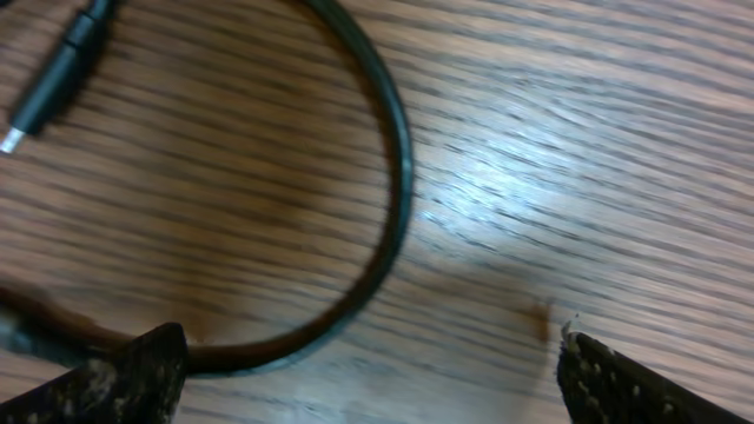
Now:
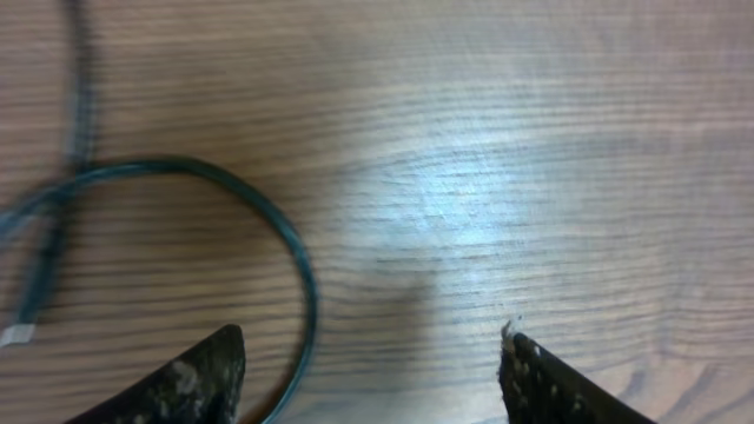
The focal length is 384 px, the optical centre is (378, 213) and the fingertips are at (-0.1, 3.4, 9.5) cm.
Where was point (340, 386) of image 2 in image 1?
[392, 348]
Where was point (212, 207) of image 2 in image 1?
[313, 64]
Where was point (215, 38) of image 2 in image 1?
out of view
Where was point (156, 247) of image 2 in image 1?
[217, 91]
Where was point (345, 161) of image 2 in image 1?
[508, 62]
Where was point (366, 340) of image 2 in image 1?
[443, 305]
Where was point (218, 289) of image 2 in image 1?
[284, 176]
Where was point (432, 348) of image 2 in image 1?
[519, 342]
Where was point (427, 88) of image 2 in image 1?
out of view
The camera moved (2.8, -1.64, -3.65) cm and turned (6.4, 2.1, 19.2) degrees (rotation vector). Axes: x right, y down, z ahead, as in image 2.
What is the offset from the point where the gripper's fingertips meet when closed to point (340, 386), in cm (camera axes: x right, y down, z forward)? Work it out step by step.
Same point in image 1: (392, 348)
Lens distortion: small
Corrected for the turn = (392, 348) rotated by (-6.4, -2.1, -19.2) degrees = (431, 387)
Shift in x = 431 − 340 = 91 px
Pixels from centre = 431 − 378 = 53 px
Depth = (focal length × move right − pixels from centre × move ahead) / shift = (384 × 2.8 − 53 × (-3.65)) / 91 = (1075.2 − (-193.45)) / 91 = 1268.65 / 91 = 13.9 cm
Right of the camera = (x − centre x) × depth / focal length = (340 − 378) × 13.9 / 384 = -1.4 cm
Down from the camera = (y − centre y) × depth / focal length = (386 − 213) × 13.9 / 384 = 6.3 cm
From the fingertips = (right, down, depth) − fingertips = (-1.4, 6.3, 13.9) − (-0.1, 3.4, 9.5) = (-1.3, 2.9, 4.4) cm
Between the fingers? no
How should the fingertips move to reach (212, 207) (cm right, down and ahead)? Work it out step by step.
Same point in image 1: (313, 64)
Lens distortion: small
Corrected for the turn = (313, 64) rotated by (-6.4, -2.1, -19.2) degrees = (264, 140)
Shift in y = 140 − 207 = -67 px
Pixels from centre = 140 − 213 = -73 px
Depth = (focal length × move down − pixels from centre × move ahead) / shift = (384 × (-1.64) − (-73) × (-3.65)) / (-67) = (-629.76 − 266.45) / (-67) = -896.21 / (-67) = 13.4 cm
Right of the camera = (x − centre x) × depth / focal length = (212 − 378) × 13.4 / 384 = -5.8 cm
Down from the camera = (y − centre y) × depth / focal length = (207 − 213) × 13.4 / 384 = -0.2 cm
From the fingertips = (right, down, depth) − fingertips = (-5.8, -0.2, 13.4) − (-0.1, 3.4, 9.5) = (-5.7, -3.6, 3.9) cm
Between the fingers? no
